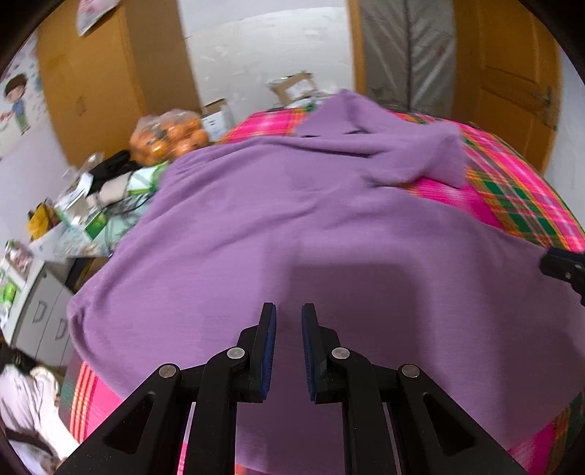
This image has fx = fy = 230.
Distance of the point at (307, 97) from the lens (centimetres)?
97.2
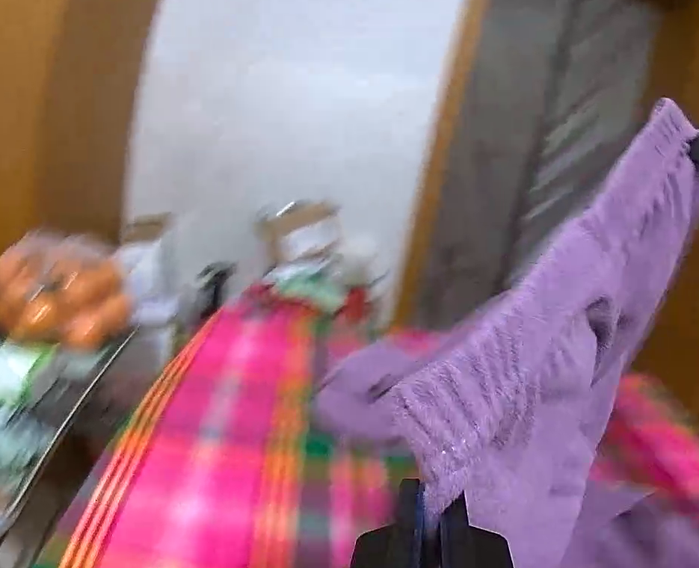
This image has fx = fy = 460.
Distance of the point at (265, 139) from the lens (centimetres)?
138.4
